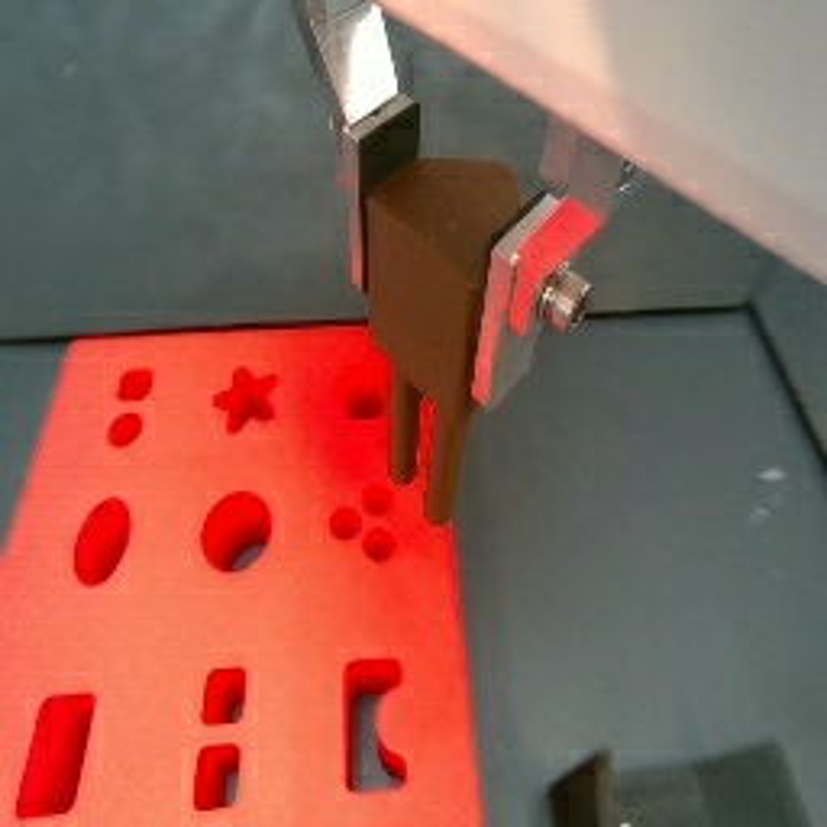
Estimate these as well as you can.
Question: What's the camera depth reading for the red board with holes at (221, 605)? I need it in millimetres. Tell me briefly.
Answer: Close to 248 mm.

